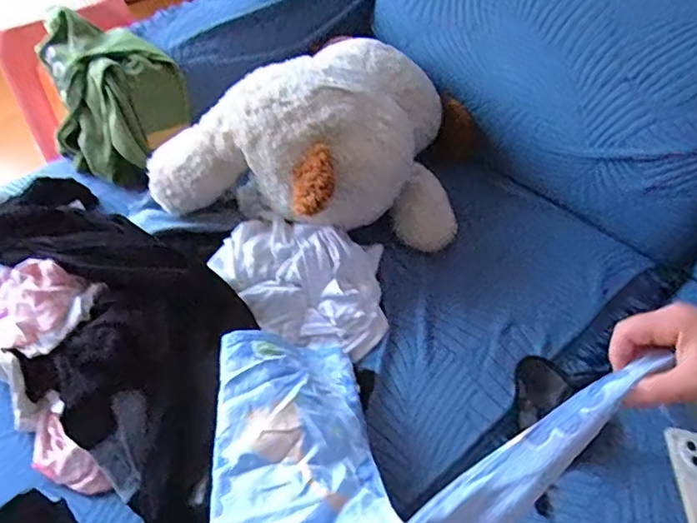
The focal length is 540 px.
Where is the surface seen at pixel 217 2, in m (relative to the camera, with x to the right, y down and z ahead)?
(-0.281, -0.555, 1.158)

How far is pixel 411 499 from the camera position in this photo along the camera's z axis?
68.8 cm

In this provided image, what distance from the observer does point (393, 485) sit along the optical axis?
2.286 feet

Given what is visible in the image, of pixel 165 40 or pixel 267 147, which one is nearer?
pixel 267 147

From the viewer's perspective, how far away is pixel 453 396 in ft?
2.527

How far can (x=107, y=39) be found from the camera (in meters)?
1.040

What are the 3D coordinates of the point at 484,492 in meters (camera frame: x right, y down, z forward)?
(0.100, 0.170, 0.398)

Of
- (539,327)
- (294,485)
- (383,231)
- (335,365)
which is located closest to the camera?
(294,485)

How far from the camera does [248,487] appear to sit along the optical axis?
0.596 meters

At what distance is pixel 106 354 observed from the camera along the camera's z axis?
73.8 centimetres

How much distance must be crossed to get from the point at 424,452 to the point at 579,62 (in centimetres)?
69.5

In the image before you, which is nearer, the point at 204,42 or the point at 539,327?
the point at 539,327

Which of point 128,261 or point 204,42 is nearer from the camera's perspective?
point 128,261

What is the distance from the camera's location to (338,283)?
83.5 cm

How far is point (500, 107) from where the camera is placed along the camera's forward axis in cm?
105.2

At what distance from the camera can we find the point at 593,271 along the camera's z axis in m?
0.933

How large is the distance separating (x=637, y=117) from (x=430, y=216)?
0.373 metres

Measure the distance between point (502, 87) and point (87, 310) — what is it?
82.2 centimetres

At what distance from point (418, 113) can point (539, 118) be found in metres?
0.227

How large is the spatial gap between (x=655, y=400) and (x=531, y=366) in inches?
15.27

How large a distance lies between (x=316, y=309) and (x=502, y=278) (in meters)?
0.331

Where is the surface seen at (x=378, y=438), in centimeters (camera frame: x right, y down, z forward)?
(4.0, 23.9, 73.1)

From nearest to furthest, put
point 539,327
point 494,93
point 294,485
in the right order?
point 294,485 < point 539,327 < point 494,93
